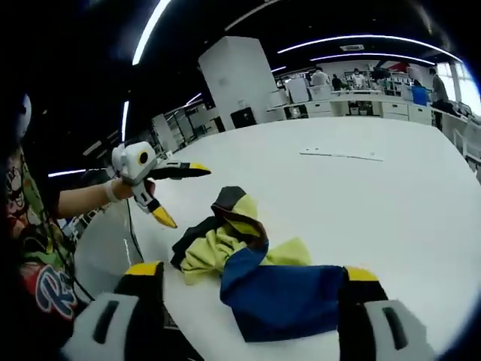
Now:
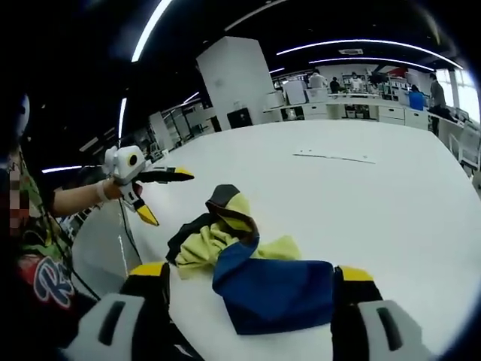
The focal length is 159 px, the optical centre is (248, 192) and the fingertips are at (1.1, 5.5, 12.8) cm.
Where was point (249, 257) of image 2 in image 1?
[258, 264]
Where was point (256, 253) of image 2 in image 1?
[265, 260]
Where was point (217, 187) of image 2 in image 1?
[223, 189]
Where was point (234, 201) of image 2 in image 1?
[240, 204]
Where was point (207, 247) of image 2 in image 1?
[213, 252]
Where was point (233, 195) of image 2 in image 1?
[239, 198]
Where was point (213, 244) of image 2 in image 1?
[219, 249]
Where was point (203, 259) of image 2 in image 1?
[209, 264]
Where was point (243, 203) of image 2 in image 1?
[251, 206]
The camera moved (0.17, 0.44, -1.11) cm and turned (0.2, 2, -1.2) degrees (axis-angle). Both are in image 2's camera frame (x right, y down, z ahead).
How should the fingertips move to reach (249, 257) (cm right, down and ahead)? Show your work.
In image 1: (258, 264)
Lens distortion: small
With the camera's turn undone = (258, 264) rotated by (-0.2, -2, 1.2) degrees = (251, 265)
Shift in y = 265 - 257 = 8 px, too small to triangulate
Estimated depth ≈ 17.3 cm
Right of the camera ≈ 0.0 cm
Down from the camera ≈ 7.5 cm
Offset = (right, down, depth) - fingertips = (0.0, 7.5, 17.3) - (1.1, 5.5, 12.8) = (-1.1, 2.0, 4.5) cm
Between the fingers? no
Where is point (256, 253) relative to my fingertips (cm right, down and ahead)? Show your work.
In image 1: (265, 260)
Lens distortion: small
With the camera's turn undone = (265, 260) rotated by (-0.2, -2, 1.2) degrees = (258, 261)
Shift in y = 261 - 253 = 8 px, too small to triangulate
Estimated depth ≈ 20.9 cm
Right of the camera ≈ 1.1 cm
Down from the camera ≈ 8.6 cm
Offset = (right, down, depth) - fingertips = (1.1, 8.6, 20.9) - (1.1, 5.5, 12.8) = (0.0, 3.1, 8.1) cm
Between the fingers? no
